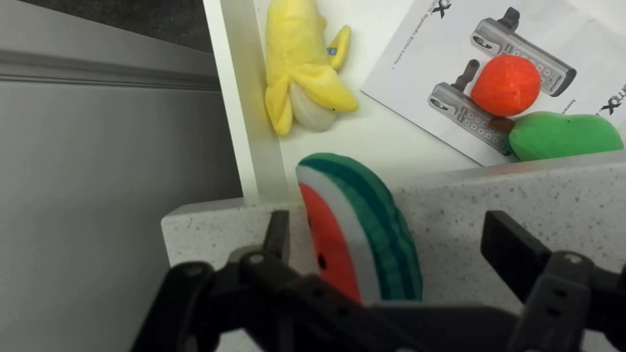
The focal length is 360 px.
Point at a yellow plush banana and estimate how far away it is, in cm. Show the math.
Position in the image: (303, 62)
Edges: (266, 68), (345, 60)
Size in the image = sqrt((345 - 266)^2 + (68 - 60)^2) = 79 px
Physical size: about 7.0 cm
Depth = focal length * physical size / size in the image = 360 * 7.0 / 79 = 31.9 cm
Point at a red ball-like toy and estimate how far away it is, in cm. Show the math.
Position in the image: (507, 87)
Edges: (482, 70), (534, 101)
Size in the image = sqrt((534 - 482)^2 + (101 - 70)^2) = 61 px
Physical size: about 4.7 cm
Depth = focal length * physical size / size in the image = 360 * 4.7 / 61 = 27.7 cm
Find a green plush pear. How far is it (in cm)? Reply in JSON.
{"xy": [550, 135], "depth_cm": 28.4}
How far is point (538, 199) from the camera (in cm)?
19.0
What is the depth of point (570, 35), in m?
0.306
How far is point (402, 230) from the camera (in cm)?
16.0
